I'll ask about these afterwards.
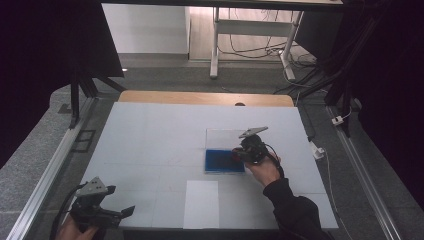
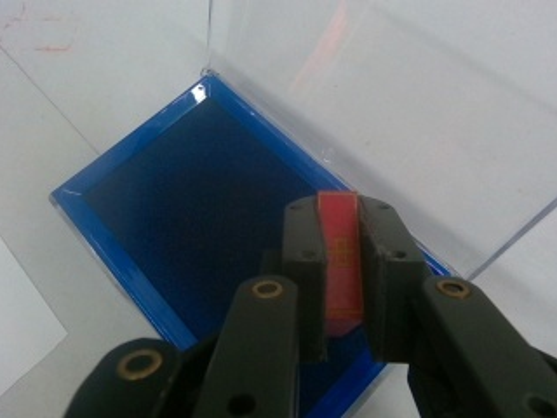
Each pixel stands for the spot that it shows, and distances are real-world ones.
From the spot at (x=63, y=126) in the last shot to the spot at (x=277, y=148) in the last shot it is 0.112 m.
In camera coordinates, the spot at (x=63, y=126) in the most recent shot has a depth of 0.189 m.
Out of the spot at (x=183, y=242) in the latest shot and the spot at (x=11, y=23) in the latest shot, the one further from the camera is the spot at (x=11, y=23) in the latest shot.
